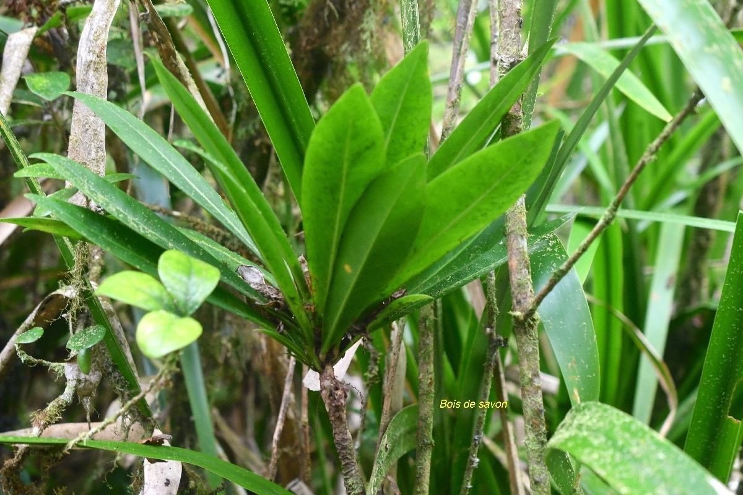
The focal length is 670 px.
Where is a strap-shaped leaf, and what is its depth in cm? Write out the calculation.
Pixel: (241, 195)
Edges: (155, 59), (308, 338)
Apparent size = sqrt((308 - 155)^2 + (338 - 59)^2) = 318 px
Physical size ≈ 18.1 cm
Depth = focal length * physical size / apparent size = 670 * 18.1 / 318 = 38.1 cm
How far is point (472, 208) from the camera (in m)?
0.381
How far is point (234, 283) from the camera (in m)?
0.441
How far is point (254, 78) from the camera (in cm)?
47.8
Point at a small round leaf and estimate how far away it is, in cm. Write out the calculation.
Pixel: (137, 291)
Edges: (103, 281), (171, 300)
Apparent size = sqrt((171 - 103)^2 + (300 - 281)^2) = 71 px
Physical size ≈ 3.6 cm
Depth = focal length * physical size / apparent size = 670 * 3.6 / 71 = 34.0 cm
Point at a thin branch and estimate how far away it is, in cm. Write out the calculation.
Pixel: (614, 202)
Edges: (525, 317), (699, 90)
Apparent size = sqrt((699 - 525)^2 + (317 - 90)^2) = 286 px
Physical size ≈ 15.9 cm
Depth = focal length * physical size / apparent size = 670 * 15.9 / 286 = 37.2 cm
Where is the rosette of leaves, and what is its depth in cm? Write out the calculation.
Pixel: (338, 201)
Edges: (60, 219), (539, 171)
Apparent size = sqrt((539 - 60)^2 + (219 - 171)^2) = 481 px
Physical size ≈ 28.7 cm
Depth = focal length * physical size / apparent size = 670 * 28.7 / 481 = 40.0 cm
